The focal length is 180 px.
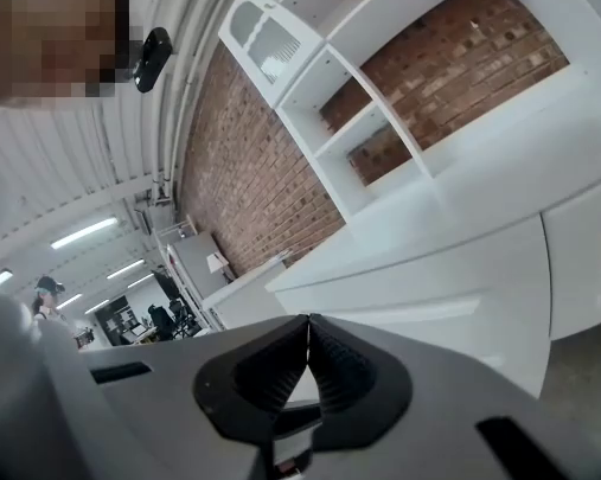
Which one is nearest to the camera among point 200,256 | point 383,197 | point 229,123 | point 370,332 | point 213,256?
point 370,332

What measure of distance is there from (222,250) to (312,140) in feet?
7.155

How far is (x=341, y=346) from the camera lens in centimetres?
7.7

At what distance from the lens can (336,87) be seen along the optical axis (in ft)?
1.831

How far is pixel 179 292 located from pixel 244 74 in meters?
3.979

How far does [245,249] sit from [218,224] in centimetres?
55.7

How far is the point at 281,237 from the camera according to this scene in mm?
1372

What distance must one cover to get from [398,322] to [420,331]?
0.027 metres

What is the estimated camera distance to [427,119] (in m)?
0.490

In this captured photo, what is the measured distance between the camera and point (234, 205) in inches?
65.00

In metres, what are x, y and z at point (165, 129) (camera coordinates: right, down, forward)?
(-1.568, -1.225, 1.584)

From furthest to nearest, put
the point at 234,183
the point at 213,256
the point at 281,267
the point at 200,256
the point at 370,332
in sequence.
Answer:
the point at 200,256
the point at 213,256
the point at 234,183
the point at 281,267
the point at 370,332

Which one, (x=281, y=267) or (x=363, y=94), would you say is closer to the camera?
(x=363, y=94)

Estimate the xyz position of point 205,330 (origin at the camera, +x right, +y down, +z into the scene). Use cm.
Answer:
(-120.3, 114.5, 203.9)

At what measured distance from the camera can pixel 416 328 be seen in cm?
17.2

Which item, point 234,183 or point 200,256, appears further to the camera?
point 200,256

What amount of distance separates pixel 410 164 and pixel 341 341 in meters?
0.676

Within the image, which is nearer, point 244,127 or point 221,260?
point 244,127

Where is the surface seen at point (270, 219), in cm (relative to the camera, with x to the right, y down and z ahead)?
(-22.8, -15.4, 136.6)

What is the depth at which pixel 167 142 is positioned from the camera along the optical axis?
65.14 inches

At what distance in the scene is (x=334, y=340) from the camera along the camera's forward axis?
0.270ft

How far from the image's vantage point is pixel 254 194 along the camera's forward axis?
1.372m

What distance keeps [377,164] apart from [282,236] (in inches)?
34.14
